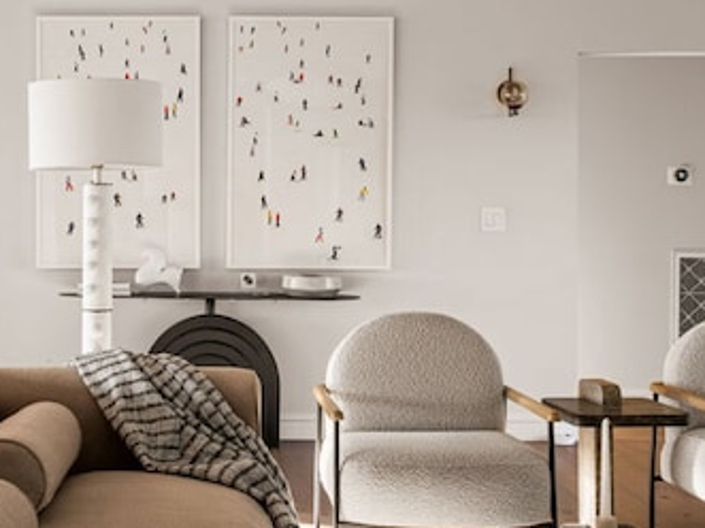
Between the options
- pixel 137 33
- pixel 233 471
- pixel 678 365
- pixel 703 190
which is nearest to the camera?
pixel 233 471

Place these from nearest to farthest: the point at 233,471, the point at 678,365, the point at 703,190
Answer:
the point at 233,471, the point at 678,365, the point at 703,190

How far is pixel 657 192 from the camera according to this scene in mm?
8018

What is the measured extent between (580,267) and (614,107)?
1.04 metres

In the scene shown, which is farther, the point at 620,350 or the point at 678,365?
the point at 620,350

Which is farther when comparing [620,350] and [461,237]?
[620,350]

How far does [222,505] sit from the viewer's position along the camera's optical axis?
3008 mm

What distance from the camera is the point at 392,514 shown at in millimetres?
3737

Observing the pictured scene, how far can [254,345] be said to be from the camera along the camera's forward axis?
20.1ft

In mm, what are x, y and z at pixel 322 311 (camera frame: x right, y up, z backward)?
(-158, -249, -6408)

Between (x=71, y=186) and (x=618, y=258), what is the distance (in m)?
3.66

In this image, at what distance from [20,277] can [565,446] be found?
2974 millimetres

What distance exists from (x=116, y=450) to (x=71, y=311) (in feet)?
9.42

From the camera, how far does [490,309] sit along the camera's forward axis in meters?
6.48

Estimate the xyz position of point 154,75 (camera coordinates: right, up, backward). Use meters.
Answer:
(-1.02, 0.97, -6.21)

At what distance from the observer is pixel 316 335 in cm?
640

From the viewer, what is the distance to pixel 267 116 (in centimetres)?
627

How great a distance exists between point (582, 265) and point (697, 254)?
712 mm

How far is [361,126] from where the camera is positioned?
20.7ft

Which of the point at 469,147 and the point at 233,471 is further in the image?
the point at 469,147

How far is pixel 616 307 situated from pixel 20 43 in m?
4.14

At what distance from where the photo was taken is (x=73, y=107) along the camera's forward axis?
396 centimetres

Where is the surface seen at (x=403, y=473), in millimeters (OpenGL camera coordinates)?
(150, -628, -3723)
